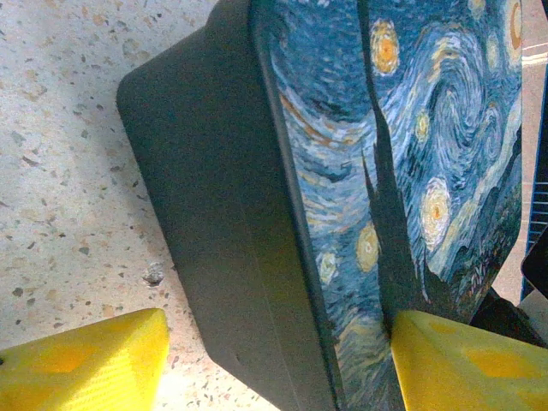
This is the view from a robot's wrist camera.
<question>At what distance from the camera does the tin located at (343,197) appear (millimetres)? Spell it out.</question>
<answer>Seventy-one millimetres.</answer>
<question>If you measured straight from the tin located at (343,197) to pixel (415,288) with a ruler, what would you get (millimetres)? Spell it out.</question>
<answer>Forty-eight millimetres.</answer>
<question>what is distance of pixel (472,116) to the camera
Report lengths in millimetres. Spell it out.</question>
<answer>One hundred eighteen millimetres.</answer>
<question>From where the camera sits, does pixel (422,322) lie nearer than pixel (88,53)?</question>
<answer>Yes.</answer>
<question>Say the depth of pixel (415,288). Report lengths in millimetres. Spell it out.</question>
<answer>One hundred millimetres.</answer>
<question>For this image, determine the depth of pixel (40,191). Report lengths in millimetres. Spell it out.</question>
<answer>Ninety-six millimetres.</answer>
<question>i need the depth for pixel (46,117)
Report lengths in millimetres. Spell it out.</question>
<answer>Ninety-six millimetres.</answer>
